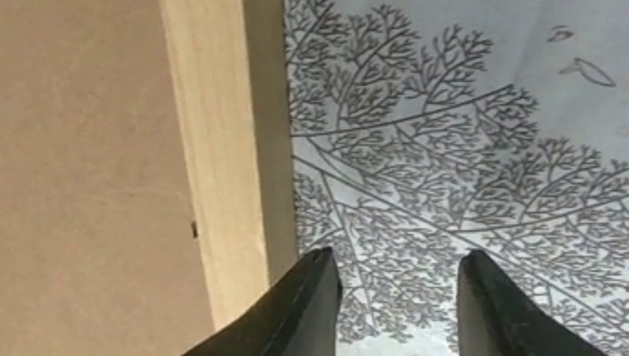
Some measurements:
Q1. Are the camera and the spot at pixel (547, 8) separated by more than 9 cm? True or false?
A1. True.

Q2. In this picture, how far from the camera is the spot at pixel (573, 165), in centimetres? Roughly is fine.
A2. 14 cm.

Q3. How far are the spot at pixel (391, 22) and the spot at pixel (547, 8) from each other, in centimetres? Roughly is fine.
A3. 3 cm.

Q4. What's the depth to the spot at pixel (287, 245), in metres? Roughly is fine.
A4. 0.18 m.

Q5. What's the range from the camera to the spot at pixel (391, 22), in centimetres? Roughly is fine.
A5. 14 cm.

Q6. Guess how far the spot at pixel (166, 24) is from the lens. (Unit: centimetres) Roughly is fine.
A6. 14 cm.

